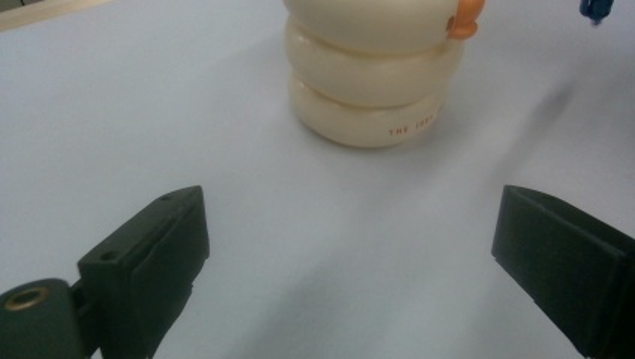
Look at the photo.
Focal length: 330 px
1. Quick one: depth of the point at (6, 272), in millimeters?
Around 156 millimeters.
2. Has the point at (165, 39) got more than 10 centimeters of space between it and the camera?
Yes.
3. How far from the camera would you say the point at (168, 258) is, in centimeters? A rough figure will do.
Looks like 7 centimeters.
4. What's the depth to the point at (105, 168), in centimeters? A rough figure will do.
Roughly 19 centimeters.
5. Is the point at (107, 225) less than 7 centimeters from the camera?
No.
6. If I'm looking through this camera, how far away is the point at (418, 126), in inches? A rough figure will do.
The point at (418, 126) sits about 7 inches away.
